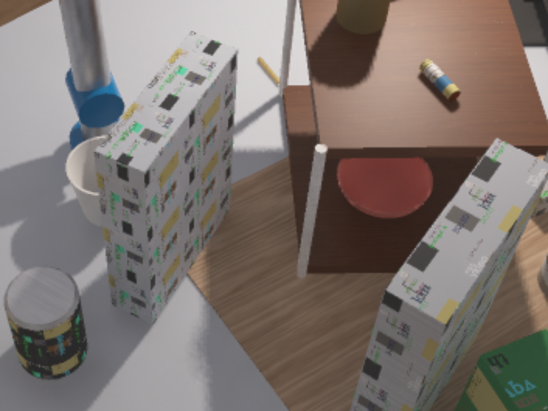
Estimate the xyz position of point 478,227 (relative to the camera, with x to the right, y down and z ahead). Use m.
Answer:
(0.165, 0.017, 0.809)

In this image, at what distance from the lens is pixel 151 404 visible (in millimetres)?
1009

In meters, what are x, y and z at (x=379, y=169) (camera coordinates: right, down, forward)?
(0.126, -0.043, 1.192)

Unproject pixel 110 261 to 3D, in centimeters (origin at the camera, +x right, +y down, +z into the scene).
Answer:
(-16.8, 5.8, 100.2)

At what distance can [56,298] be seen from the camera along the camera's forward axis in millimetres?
950

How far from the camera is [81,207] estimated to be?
1.132 metres

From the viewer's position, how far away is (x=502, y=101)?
1000 mm

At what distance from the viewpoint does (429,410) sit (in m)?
1.023

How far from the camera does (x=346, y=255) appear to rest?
111.8cm

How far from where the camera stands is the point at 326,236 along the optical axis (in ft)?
3.715

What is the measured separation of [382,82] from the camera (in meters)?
1.006

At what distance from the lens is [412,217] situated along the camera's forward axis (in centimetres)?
115.7
